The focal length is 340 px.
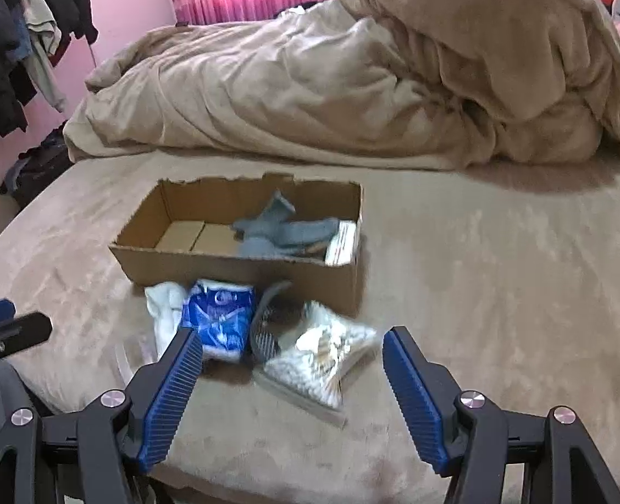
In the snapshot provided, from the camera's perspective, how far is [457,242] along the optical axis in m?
0.37

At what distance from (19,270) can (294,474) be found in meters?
0.52

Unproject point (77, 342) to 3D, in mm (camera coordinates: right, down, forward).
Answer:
(-265, 106, 313)

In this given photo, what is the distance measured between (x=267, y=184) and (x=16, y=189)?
1.65 m

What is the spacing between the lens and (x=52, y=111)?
141.3 centimetres

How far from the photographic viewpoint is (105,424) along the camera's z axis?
0.06 metres

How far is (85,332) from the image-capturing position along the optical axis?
321 mm

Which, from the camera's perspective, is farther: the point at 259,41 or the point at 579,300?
the point at 259,41

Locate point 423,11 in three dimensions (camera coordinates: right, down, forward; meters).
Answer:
(0.160, -0.326, 0.359)

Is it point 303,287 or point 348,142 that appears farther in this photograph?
point 348,142

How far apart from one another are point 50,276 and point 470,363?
541 mm

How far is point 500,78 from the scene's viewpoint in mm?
371

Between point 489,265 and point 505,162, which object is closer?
point 489,265

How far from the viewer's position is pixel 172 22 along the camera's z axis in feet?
7.75

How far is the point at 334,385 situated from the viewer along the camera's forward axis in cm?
25.2

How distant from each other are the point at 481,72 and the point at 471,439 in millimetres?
507

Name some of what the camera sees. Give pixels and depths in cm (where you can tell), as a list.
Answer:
- open cardboard box (242,267): 29.1 cm
- blue pack (220,317): 27.3 cm
- crumpled tan duvet (380,92): 45.3 cm
- rack (0,48)

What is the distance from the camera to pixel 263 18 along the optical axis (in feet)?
7.52
